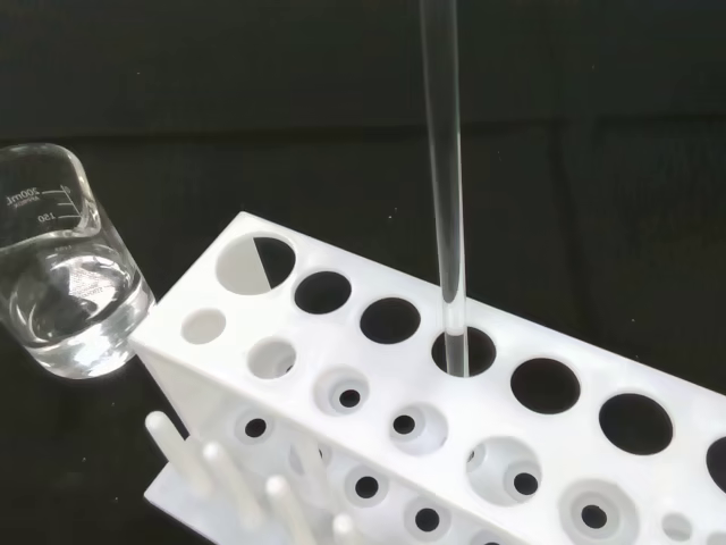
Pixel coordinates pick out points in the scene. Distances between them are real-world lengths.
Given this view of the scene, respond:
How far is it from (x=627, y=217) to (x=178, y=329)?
0.819 feet

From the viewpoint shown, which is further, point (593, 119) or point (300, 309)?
point (593, 119)

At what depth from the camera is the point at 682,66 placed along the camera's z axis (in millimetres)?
452

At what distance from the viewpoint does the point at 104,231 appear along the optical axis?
296 millimetres

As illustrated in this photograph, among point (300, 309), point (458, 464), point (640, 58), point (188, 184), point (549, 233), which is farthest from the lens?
point (640, 58)

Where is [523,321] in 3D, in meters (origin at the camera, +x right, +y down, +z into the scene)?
(0.054, 0.017, 0.237)

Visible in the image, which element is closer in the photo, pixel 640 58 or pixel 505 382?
pixel 505 382

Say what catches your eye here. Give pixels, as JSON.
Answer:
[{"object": "thin glass rod", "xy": [445, 170]}, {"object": "clear glass beaker", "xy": [61, 285]}, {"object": "white test tube rack", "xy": [342, 454]}]

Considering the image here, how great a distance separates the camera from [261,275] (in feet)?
0.938

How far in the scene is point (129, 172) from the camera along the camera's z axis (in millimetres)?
438

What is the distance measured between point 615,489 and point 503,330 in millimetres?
60

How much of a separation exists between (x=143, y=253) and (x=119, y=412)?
0.327 ft

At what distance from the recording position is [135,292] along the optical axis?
0.338m

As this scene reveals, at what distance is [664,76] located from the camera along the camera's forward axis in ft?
1.468

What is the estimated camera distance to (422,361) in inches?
9.14

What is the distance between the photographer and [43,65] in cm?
52.1

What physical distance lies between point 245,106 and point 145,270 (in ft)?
0.477

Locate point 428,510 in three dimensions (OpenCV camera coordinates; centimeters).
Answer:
(2.5, 9.7, 28.6)
